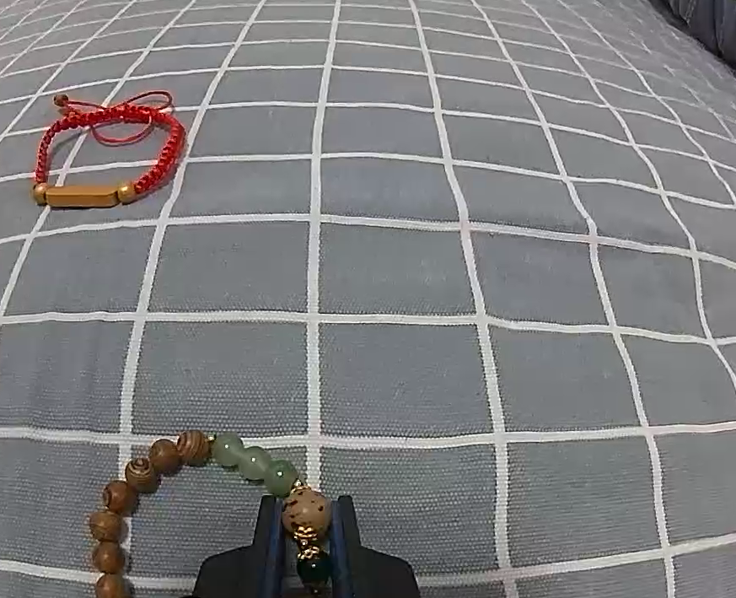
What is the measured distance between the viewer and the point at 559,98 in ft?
0.798

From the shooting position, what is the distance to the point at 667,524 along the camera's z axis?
4.66 inches

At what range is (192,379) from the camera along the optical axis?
0.129 metres

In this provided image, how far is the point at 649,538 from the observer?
0.116 metres

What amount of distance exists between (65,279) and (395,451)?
113 millimetres

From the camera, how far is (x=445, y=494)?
0.119 meters

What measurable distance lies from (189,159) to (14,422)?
0.112 m

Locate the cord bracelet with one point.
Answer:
(109, 153)

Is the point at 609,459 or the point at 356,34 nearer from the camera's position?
the point at 609,459

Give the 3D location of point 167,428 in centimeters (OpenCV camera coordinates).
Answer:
(-5.0, 3.2, 12.0)

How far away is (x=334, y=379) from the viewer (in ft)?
0.442

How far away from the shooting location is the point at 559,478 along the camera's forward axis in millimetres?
124

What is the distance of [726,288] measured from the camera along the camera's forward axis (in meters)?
0.175

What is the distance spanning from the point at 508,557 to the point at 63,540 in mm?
109

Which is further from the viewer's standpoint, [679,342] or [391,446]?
[679,342]

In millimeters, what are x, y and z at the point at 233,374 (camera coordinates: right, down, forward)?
(-35, 19, 132)

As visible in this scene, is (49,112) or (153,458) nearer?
(153,458)

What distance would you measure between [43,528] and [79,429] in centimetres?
2.8
